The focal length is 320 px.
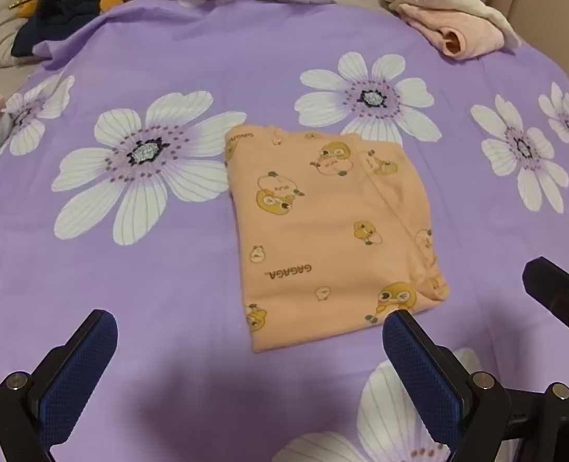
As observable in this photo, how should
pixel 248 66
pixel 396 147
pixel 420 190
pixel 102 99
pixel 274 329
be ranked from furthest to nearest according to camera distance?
1. pixel 248 66
2. pixel 102 99
3. pixel 396 147
4. pixel 420 190
5. pixel 274 329

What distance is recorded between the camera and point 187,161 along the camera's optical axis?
35.3cm

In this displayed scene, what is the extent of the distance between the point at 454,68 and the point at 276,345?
1.910 feet

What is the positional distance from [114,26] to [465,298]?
26.27 inches

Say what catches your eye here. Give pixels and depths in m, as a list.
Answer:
- purple floral sheet (150, 280): 0.269 m

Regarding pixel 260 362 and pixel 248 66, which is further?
pixel 248 66

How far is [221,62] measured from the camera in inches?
18.52

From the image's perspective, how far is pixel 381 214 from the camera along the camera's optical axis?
0.950 feet

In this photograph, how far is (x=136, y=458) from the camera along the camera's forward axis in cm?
18.2

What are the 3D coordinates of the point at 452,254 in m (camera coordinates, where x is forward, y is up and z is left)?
(0.309, -0.026, -0.179)

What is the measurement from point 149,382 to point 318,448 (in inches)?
5.56

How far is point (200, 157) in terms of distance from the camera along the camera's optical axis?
35.7 centimetres

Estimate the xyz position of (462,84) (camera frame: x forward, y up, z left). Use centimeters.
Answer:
(48.7, 26.3, -33.6)

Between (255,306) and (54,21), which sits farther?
(54,21)

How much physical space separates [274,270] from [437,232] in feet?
0.62

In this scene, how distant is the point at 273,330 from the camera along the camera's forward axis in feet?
0.82

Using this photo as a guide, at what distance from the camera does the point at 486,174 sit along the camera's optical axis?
38.5 centimetres

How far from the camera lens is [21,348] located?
8.35 inches
